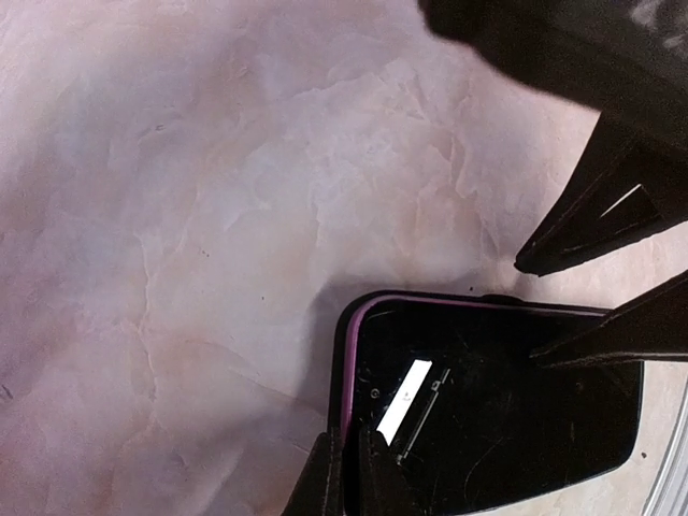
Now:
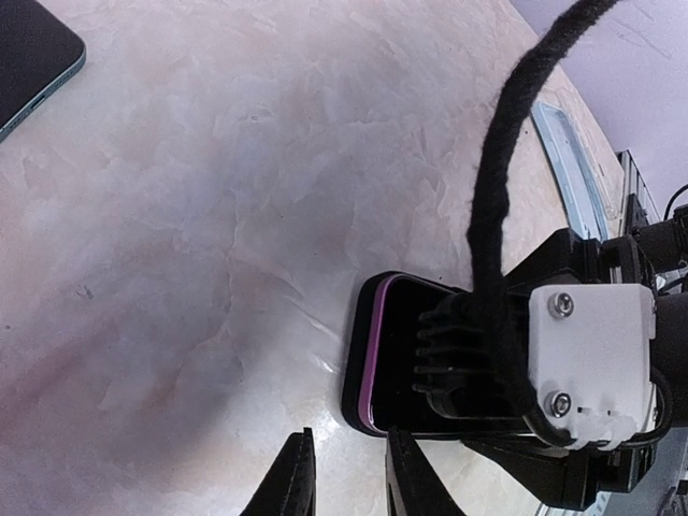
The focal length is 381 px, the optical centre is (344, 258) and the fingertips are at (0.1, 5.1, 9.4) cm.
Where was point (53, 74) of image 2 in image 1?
out of view
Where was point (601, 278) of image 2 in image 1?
out of view
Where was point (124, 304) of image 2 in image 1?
[41, 403]
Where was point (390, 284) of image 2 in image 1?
[366, 315]
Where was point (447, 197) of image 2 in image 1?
[469, 164]
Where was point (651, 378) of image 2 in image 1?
out of view
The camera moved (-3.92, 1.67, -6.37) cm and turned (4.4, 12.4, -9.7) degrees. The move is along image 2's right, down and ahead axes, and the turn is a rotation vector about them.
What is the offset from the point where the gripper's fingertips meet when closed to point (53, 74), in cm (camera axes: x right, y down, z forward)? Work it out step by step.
Match in image 1: out of view, so can't triangulate
Depth by eye ≈ 11.8 cm
Right of the camera ≈ -12.8 cm
Down from the camera ≈ -8.1 cm
From the fingertips = (right, down, depth) - fingertips = (-12.8, -8.1, 11.8) - (0.1, 5.1, 9.4) = (-12.9, -13.2, 2.4) cm
Between the fingers? no
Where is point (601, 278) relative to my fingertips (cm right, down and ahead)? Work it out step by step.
Match in image 1: out of view, so can't triangulate
Depth by eye ≈ 12.4 cm
Right of the camera ≈ 9.9 cm
Down from the camera ≈ 0.8 cm
From the fingertips = (right, down, depth) - fingertips = (9.9, 0.8, 12.4) - (0.1, 5.1, 9.4) = (9.8, -4.3, 3.0) cm
Between the fingers? no
